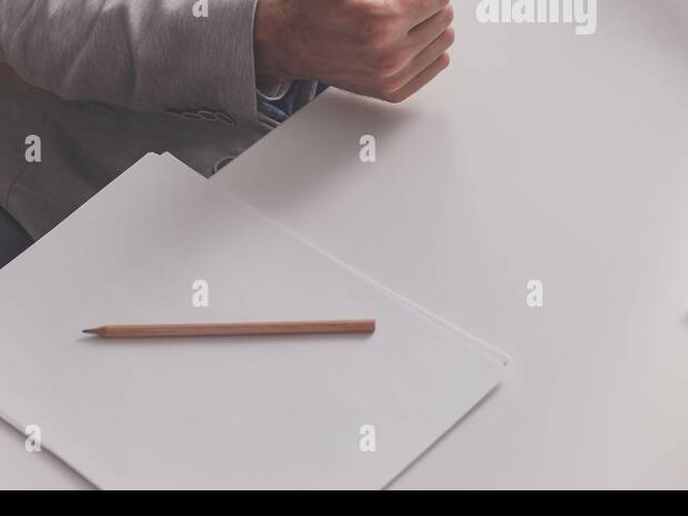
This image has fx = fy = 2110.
Tell me how far into the scene the wooden pencil sits, measured from the camera. [meters]
1.33 meters
how far apart the wooden pencil at (232, 329) and the surface at (661, 162)
[meters]
0.32 meters
What distance separates the surface at (362, 262) from the camera (meters)?
1.39 meters
The surface at (65, 114) — depth (meters)?
1.66 meters
Is the separation between the surface at (661, 162) and the camera under 0.6 meters?
no
